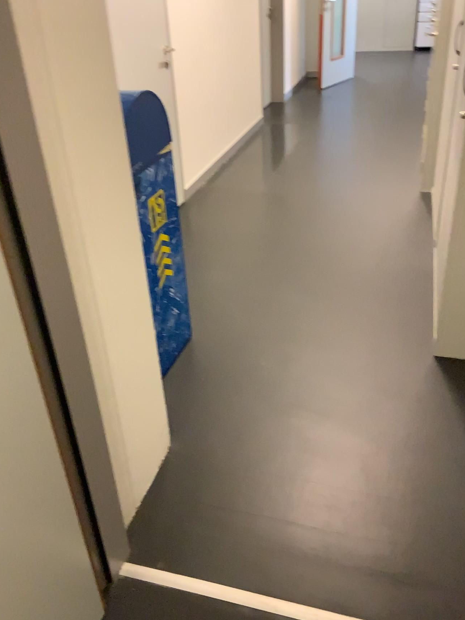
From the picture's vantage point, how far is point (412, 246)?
3332 mm

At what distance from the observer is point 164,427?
192 cm

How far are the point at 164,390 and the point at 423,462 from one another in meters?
0.98

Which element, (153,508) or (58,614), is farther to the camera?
(153,508)

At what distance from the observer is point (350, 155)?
4.92 metres

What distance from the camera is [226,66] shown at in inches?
185

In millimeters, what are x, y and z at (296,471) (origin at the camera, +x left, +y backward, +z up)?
(-210, -1892, -530)

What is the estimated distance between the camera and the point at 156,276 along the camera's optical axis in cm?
215

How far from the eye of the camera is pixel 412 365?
236 cm

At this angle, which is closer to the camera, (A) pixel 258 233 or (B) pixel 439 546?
(B) pixel 439 546

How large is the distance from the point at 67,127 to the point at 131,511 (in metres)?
1.11

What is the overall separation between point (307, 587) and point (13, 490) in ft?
2.84

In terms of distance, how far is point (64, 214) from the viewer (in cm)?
117

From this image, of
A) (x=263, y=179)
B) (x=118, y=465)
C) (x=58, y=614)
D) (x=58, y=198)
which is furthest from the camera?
(x=263, y=179)

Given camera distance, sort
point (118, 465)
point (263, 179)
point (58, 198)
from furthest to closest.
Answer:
point (263, 179) → point (118, 465) → point (58, 198)

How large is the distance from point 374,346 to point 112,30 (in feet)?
7.38

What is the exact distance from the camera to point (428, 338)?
2.50 meters

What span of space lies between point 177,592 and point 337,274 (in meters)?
1.96

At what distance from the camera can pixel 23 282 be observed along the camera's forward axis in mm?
1044

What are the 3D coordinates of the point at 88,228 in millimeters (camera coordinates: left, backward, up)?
(336, -1334, 191)

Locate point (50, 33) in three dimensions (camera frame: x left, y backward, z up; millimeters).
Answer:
(354, -1109, 538)

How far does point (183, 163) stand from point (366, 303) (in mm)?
1955
